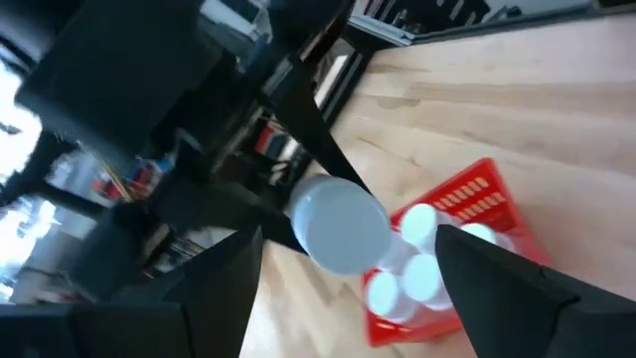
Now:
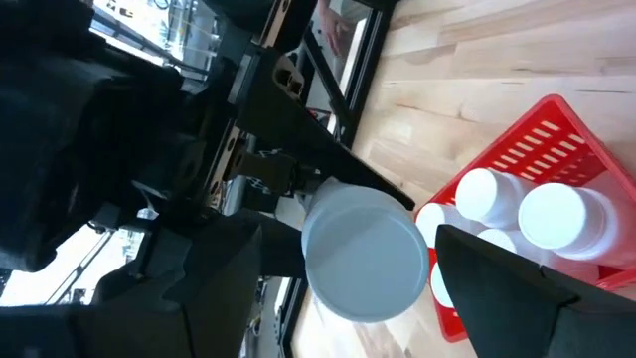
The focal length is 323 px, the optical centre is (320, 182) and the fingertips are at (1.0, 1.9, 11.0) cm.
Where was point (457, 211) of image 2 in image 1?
[400, 236]
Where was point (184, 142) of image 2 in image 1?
[227, 110]
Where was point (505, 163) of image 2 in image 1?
[443, 205]
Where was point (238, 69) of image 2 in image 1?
[275, 70]
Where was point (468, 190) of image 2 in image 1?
[412, 219]
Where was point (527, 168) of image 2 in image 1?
[459, 212]
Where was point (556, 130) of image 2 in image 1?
[486, 186]
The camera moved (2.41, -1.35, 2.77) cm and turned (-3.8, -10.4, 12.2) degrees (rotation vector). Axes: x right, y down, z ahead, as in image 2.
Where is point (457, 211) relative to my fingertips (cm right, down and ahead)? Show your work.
Match in image 1: (400, 236)
Lens distortion: small
With the camera's turn undone = (400, 236) rotated by (3.8, 10.4, -12.2) degrees = (473, 192)
Disparity in y = 192 − 211 = -19 px
Pixels from centre = 192 − 182 = 10 px
Depth = (focal length × move down − pixels from centre × move ahead) / disparity = (323 × (-1.35) − 10 × 2.77) / (-19) = (-436.05 − 27.7) / (-19) = -463.75 / (-19) = 24.4 cm
Right of the camera = (x − centre x) × depth / focal length = (457 − 320) × 24.4 / 323 = 10.3 cm
Down from the camera = (y − centre y) × depth / focal length = (211 − 182) × 24.4 / 323 = 2.2 cm
From the fingertips = (right, down, depth) − fingertips = (10.3, 2.2, 24.4) − (1.0, 1.9, 11.0) = (9.3, 0.3, 13.4) cm
Between the fingers? no
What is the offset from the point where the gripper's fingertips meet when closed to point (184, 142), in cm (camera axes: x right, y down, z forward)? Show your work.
Match in image 1: (227, 110)
Lens distortion: small
With the camera's turn undone = (227, 110) rotated by (3.8, 10.4, -12.2) degrees = (272, 105)
Disparity in x = 272 − 184 = 88 px
Pixels from centre = 272 − 320 = -48 px
Depth = (focal length × move right − pixels from centre × move ahead) / disparity = (323 × 2.41 − (-48) × 2.77) / 88 = (778.43 − (-132.96)) / 88 = 911.39 / 88 = 10.4 cm
Right of the camera = (x − centre x) × depth / focal length = (184 − 320) × 10.4 / 323 = -4.4 cm
Down from the camera = (y − centre y) × depth / focal length = (142 − 182) × 10.4 / 323 = -1.3 cm
From the fingertips = (right, down, depth) − fingertips = (-4.4, -1.3, 10.4) − (1.0, 1.9, 11.0) = (-5.4, -3.2, -0.6) cm
Between the fingers? no
